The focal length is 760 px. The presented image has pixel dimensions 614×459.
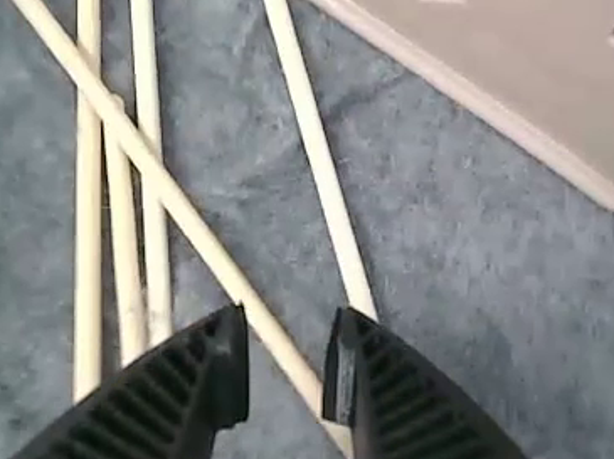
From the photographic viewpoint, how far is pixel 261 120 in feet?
0.658

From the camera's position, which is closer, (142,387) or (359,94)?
(142,387)

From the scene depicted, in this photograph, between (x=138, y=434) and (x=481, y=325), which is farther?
(x=481, y=325)

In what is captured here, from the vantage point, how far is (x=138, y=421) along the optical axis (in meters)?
0.102

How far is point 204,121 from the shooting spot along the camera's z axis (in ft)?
0.652

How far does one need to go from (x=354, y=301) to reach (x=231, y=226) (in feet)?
0.120

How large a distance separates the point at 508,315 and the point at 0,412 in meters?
0.126

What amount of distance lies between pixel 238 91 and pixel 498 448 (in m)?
0.131

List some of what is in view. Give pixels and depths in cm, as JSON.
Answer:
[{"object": "diagonal chopstick", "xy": [113, 108], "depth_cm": 19.2}]

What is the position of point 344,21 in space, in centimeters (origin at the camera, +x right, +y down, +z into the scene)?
(1.0, -5.7, 20.7)

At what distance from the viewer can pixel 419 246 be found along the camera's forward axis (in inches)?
7.80

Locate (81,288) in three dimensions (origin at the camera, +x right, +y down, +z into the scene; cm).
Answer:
(-5.4, 1.4, 18.1)

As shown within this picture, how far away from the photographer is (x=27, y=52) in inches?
7.76

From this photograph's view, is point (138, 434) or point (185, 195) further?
point (185, 195)

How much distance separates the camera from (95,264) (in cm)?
18.3

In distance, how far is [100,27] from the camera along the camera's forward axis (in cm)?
20.0

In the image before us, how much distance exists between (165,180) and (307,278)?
0.142 feet

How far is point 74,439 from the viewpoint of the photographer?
0.096 meters
